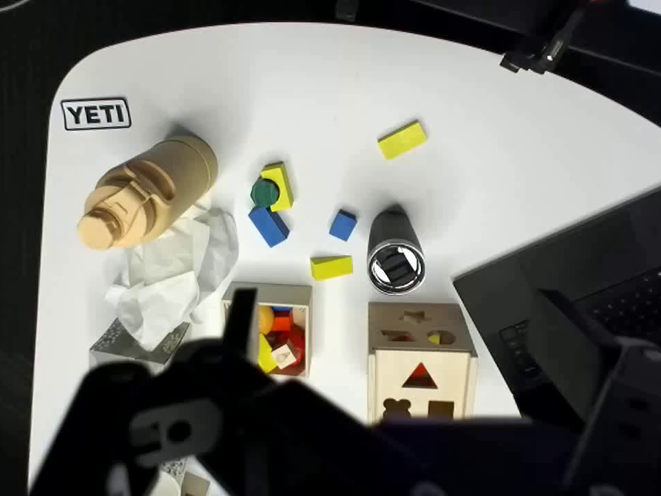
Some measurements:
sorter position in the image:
(391, 320)
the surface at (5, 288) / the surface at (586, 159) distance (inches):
76.0
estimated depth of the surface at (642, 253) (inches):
28.5
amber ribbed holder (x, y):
No amber ribbed holder visible
